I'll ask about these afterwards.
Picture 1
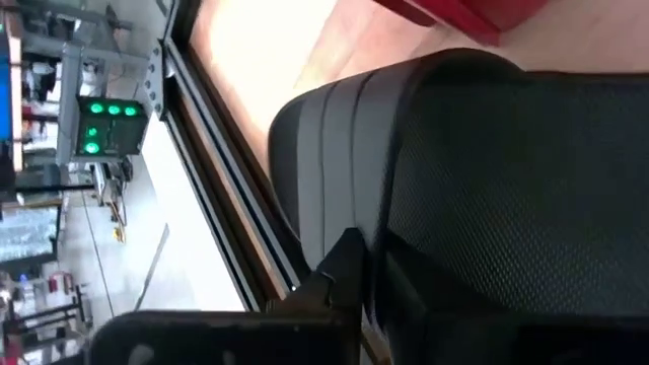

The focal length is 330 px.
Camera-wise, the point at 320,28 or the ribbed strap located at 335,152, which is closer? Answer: The ribbed strap located at 335,152.
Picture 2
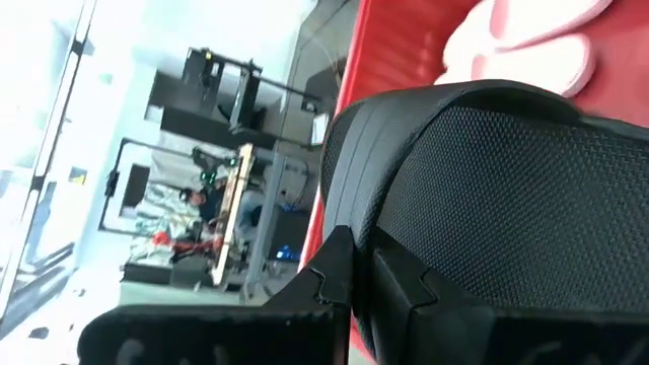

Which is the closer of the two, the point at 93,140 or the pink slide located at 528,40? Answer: The pink slide located at 528,40.
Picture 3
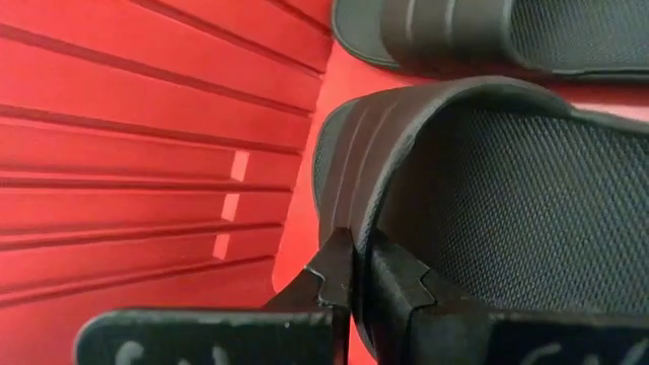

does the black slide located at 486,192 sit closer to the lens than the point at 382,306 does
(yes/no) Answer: No.
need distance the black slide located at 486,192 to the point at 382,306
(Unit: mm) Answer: 80 mm.
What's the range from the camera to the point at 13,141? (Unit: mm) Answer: 140 mm.
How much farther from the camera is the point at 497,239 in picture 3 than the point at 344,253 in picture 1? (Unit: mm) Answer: 49 mm.
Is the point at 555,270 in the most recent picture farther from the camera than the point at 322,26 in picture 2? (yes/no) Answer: No.
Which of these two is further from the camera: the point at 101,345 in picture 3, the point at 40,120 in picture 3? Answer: The point at 40,120 in picture 3.
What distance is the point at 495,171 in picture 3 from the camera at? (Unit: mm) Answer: 129 mm.
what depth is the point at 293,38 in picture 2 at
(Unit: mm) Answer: 4734 mm.
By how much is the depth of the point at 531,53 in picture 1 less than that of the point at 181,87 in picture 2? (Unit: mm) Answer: 2784 mm.
